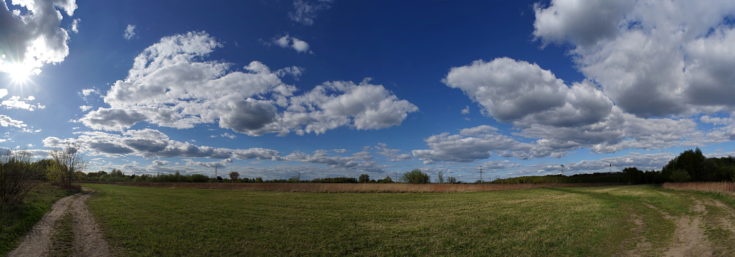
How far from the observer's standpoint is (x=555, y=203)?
1912 cm

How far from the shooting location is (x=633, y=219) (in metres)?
12.8

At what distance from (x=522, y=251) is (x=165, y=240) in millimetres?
11503

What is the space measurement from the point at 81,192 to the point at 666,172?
413ft

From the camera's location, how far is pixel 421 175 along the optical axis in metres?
66.1

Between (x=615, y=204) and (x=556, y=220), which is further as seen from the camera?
(x=615, y=204)

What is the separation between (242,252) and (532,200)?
2131cm

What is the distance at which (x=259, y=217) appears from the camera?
1390cm

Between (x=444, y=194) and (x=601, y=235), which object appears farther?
(x=444, y=194)

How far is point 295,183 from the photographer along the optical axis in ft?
142

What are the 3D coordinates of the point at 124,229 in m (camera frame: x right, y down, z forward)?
(-9.95, 4.13, 11.29)

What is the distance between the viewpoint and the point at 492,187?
4534 centimetres

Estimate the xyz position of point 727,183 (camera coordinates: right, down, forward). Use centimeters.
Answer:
(3420, 525, 2622)

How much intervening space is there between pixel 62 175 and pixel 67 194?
15228 mm

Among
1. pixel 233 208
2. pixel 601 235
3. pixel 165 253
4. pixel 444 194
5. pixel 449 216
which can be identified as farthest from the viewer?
pixel 444 194

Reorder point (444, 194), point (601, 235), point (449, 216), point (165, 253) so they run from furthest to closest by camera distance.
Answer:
point (444, 194) → point (449, 216) → point (601, 235) → point (165, 253)

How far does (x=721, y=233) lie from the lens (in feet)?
30.8

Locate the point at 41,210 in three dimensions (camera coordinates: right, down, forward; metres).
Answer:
(-19.07, 4.79, 16.14)

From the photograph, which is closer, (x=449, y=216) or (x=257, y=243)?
(x=257, y=243)

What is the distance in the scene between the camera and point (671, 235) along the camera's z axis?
9.68 metres

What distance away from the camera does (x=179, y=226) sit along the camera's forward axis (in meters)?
11.6

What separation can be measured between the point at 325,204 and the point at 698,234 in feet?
58.6

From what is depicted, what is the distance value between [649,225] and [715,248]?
3796 millimetres
